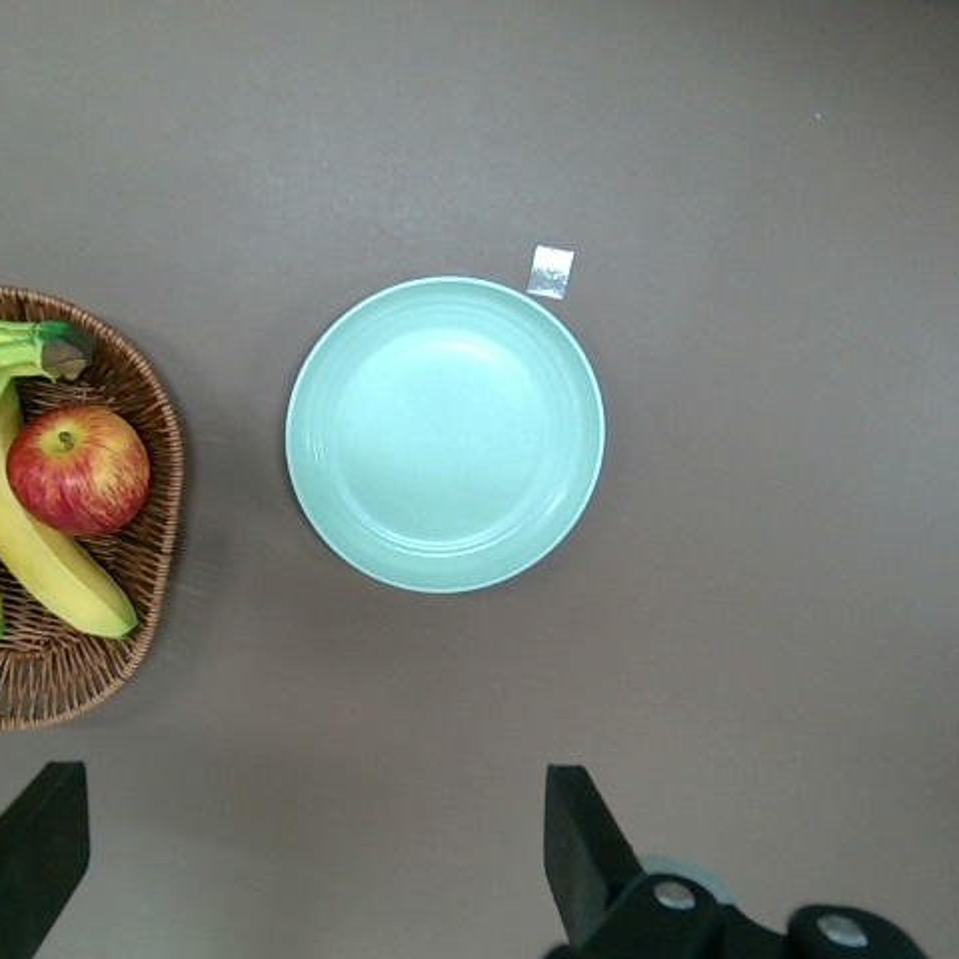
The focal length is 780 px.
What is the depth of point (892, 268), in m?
0.49
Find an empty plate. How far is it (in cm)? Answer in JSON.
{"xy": [446, 432], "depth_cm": 49.9}
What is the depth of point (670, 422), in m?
0.51
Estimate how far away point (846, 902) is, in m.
0.60
